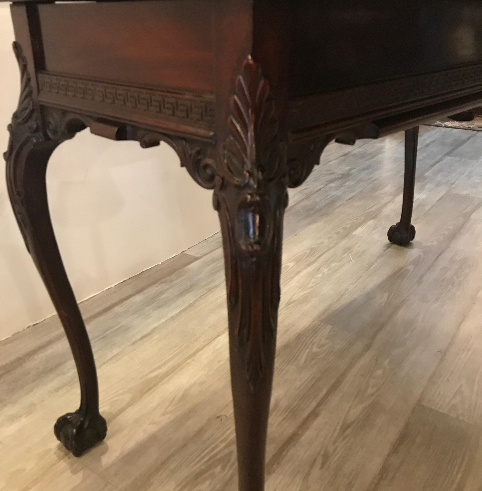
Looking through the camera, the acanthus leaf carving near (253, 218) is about thirty inches away.
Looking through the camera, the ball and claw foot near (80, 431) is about forty-six inches away.
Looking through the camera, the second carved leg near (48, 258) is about forty-three inches away.
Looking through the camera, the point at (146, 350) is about fifty-seven inches away.
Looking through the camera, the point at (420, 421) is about fifty inches away.
